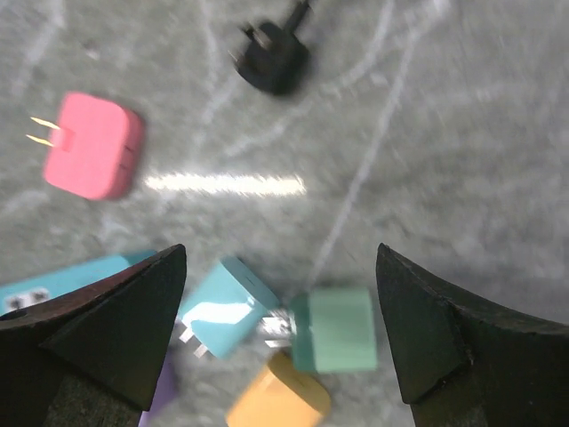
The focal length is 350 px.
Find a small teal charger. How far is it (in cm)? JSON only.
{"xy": [222, 311], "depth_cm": 19.4}
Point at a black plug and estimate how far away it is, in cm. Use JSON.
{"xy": [273, 60], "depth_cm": 19.1}
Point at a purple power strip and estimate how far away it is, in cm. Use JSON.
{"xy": [166, 391], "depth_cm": 22.1}
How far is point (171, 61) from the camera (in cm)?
23.5
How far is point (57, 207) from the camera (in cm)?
25.2
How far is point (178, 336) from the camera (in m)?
0.229
